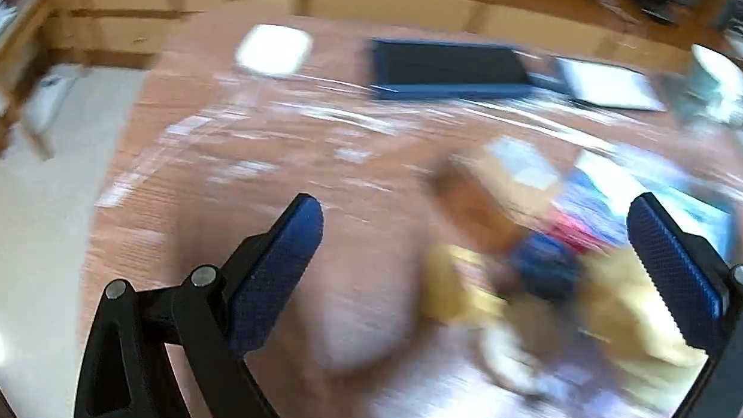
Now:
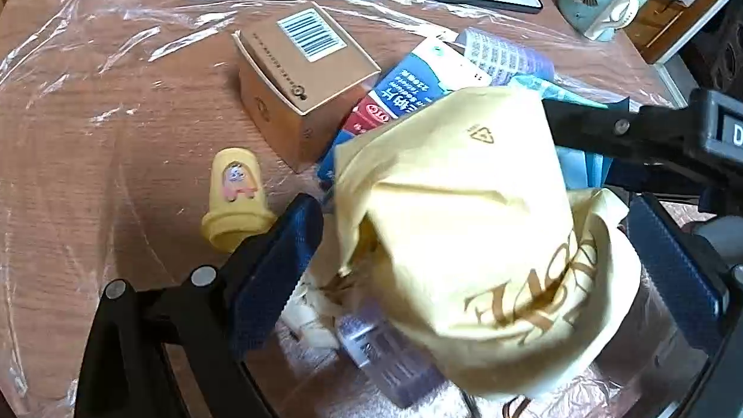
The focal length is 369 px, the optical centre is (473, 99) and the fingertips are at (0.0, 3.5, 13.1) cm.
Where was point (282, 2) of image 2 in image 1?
[455, 110]
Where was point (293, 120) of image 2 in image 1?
[507, 227]
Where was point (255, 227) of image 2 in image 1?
[496, 312]
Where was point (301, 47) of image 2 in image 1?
[508, 169]
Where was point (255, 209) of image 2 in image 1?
[494, 300]
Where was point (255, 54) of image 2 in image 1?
[476, 177]
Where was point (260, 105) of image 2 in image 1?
[472, 212]
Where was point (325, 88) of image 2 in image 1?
[530, 203]
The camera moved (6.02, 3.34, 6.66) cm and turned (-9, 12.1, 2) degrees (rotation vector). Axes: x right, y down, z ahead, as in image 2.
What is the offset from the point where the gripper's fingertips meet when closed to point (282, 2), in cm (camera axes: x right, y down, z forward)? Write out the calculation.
Match in image 1: (455, 110)
Lens distortion: too large to triangulate
Depth ≈ 23.4 cm
Right of the camera ≈ -13.8 cm
Down from the camera ≈ -7.0 cm
Offset = (right, down, depth) - fingertips = (-13.8, -7.0, 23.4) - (0.0, 3.5, 13.1) = (-13.8, -10.5, 10.3) cm
Between the fingers? no
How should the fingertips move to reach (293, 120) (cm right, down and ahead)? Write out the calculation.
Match in image 1: (507, 227)
Lens distortion: too large to triangulate
Depth ≈ 14.5 cm
Right of the camera ≈ -7.8 cm
Down from the camera ≈ 0.9 cm
Offset = (right, down, depth) - fingertips = (-7.8, 0.9, 14.5) - (0.0, 3.5, 13.1) = (-7.8, -2.6, 1.4) cm
Between the fingers? no
